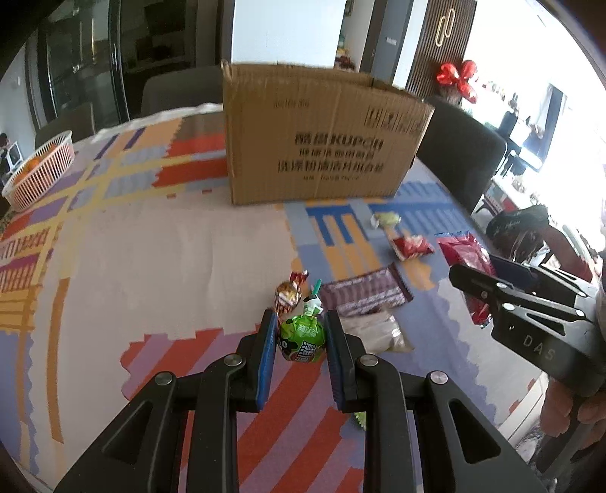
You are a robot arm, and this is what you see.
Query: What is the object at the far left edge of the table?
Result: A white plastic basket
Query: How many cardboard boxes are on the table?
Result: There is one cardboard box on the table.
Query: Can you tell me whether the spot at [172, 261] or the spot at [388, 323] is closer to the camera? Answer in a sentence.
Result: The spot at [388, 323] is closer.
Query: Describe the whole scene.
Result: A robot gripper reaches over a table covered with a colorful patterned cloth, where several wrapped snacks and candies lie near a large box. Another gripper comes in from the right, with a person's hand beside it. Dark chairs stand around the table, and a bright room is visible behind.
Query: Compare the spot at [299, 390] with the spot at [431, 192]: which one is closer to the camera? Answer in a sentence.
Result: It's the spot at [299, 390].
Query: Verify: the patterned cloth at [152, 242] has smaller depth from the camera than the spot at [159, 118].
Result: yes
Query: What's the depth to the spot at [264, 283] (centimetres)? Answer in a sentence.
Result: It's 21.1 cm away.
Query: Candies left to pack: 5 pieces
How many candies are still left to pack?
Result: 5 pieces
